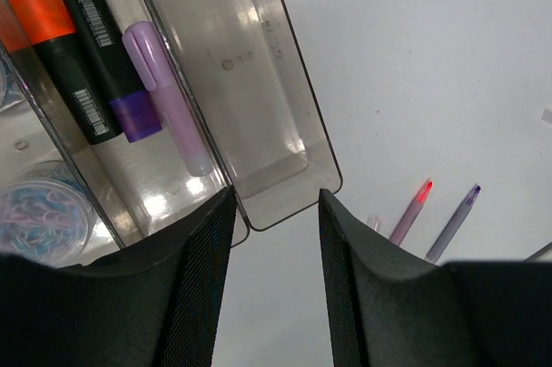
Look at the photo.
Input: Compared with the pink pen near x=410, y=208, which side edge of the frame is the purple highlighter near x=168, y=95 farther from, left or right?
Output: Right
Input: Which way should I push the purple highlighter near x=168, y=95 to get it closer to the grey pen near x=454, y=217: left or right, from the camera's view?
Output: Right
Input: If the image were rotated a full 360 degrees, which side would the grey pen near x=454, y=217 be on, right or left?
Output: Right
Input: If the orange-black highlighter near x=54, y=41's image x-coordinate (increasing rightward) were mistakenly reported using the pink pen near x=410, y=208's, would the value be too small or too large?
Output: Too large
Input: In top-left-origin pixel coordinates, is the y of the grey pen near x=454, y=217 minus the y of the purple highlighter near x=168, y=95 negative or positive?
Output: Positive
